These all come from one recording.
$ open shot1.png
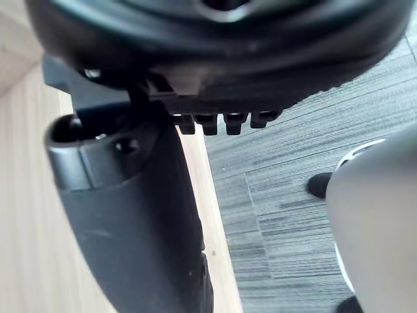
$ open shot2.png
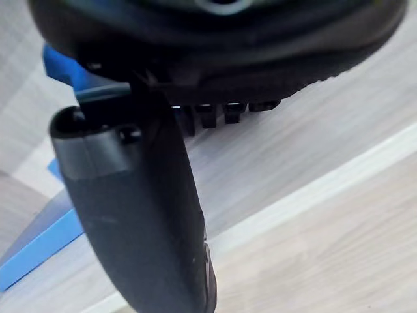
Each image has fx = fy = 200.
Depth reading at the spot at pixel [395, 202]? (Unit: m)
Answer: around 0.111 m
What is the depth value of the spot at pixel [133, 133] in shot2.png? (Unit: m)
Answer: around 0.047 m
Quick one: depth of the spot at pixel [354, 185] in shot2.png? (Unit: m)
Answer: around 0.077 m
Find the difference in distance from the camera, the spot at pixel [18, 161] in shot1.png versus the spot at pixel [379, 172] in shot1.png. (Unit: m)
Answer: around 0.128 m
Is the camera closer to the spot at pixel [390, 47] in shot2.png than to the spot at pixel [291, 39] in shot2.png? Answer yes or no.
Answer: no
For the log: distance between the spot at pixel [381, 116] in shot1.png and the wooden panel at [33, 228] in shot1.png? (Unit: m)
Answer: around 0.737 m
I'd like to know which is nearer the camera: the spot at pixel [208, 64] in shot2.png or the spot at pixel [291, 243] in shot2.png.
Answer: the spot at pixel [208, 64] in shot2.png
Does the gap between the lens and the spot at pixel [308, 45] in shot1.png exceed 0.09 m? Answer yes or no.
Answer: no
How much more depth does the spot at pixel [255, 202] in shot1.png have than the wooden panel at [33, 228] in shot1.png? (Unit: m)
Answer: around 0.333 m
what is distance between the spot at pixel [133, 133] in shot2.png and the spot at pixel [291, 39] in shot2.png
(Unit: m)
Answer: around 0.042 m
